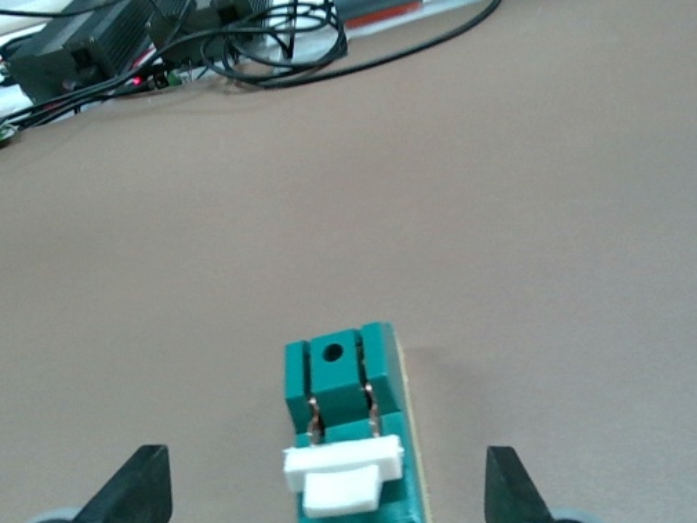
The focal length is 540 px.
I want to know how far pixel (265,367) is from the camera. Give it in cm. 27.6 cm
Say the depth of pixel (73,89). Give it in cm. 64.6 cm
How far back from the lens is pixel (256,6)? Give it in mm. 613 mm
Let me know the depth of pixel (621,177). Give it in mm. 301 mm
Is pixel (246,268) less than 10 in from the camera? no
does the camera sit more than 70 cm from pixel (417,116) no
